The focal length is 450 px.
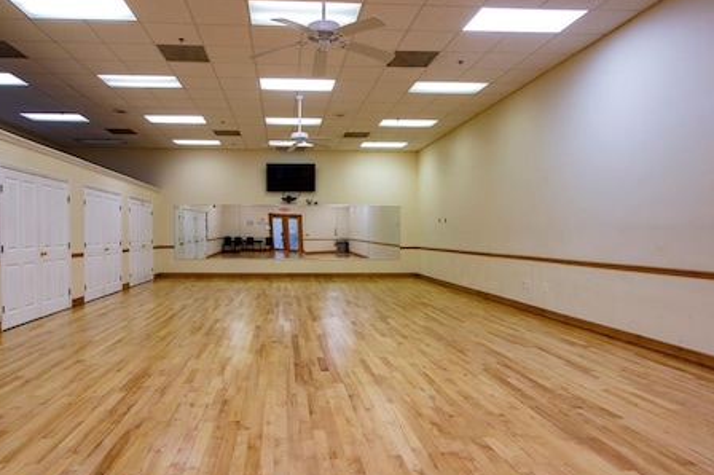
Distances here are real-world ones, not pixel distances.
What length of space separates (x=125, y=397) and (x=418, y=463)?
210cm

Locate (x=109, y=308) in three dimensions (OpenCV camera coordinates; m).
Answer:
(-4.00, 1.14, 6.78)

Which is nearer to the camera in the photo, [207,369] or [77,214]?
[207,369]

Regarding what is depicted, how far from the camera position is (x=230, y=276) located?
38.7 feet

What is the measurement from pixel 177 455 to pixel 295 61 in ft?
17.0

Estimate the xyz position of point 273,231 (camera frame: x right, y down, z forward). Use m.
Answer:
(-3.28, -0.20, 17.01)

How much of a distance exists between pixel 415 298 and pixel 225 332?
13.9 feet

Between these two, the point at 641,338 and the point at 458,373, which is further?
the point at 641,338

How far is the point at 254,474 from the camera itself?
2.13 m

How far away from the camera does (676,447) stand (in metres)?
2.69

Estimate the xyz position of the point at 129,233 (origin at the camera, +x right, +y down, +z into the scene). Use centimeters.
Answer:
(-504, -8, 941)

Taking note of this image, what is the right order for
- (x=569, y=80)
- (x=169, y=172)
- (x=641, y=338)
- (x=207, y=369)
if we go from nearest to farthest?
(x=207, y=369)
(x=641, y=338)
(x=569, y=80)
(x=169, y=172)

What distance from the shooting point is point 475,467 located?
234cm

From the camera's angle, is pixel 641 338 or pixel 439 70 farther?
pixel 439 70

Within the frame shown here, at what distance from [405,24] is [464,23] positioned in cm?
66

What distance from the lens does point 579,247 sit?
6.20 meters

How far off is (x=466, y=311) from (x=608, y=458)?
4704mm

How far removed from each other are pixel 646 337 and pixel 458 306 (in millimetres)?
2934

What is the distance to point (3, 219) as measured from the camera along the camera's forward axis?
501 cm

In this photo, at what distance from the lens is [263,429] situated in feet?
8.68

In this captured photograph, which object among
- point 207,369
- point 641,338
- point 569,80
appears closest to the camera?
point 207,369

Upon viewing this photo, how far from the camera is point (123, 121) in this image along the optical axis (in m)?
8.82

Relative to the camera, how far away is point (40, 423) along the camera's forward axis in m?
2.56
